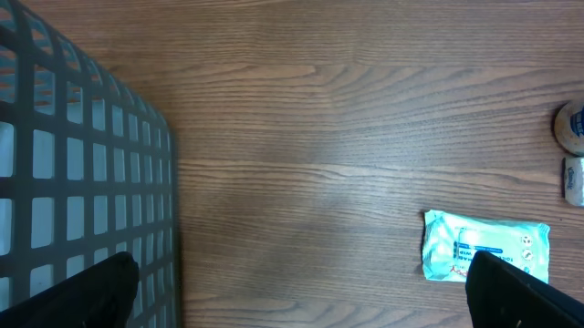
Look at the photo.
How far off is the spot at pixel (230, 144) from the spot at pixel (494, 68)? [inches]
roughly 12.9 inches
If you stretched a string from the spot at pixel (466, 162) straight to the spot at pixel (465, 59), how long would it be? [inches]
I get 4.9 inches.
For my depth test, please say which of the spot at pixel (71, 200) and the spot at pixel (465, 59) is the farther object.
Probably the spot at pixel (465, 59).
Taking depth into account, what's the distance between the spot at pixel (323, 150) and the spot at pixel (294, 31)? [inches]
Around 6.2 inches.
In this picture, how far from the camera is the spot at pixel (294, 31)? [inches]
It's 14.7 inches away.
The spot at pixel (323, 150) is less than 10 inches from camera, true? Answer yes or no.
No
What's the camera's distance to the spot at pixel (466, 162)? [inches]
It's 13.4 inches away.
